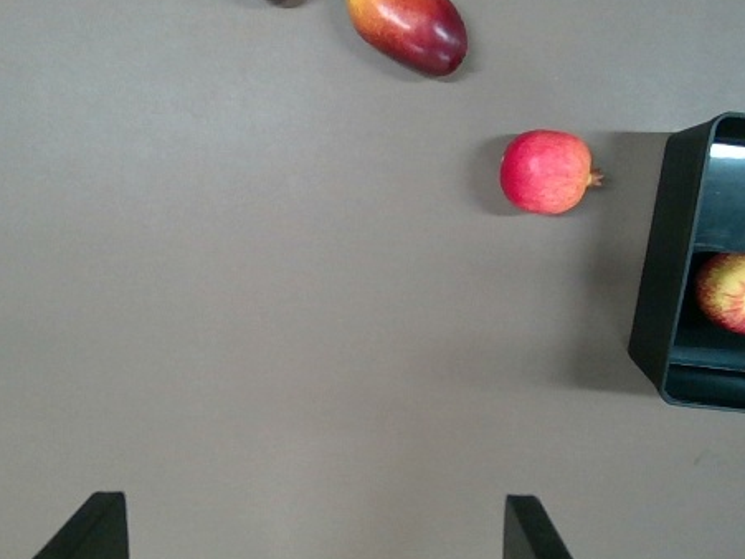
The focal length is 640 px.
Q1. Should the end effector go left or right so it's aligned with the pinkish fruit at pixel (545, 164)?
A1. The answer is right.

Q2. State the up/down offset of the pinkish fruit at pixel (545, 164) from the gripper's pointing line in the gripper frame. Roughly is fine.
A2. Target offset 13 cm up.

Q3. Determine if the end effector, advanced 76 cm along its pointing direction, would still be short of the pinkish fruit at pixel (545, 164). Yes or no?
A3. no

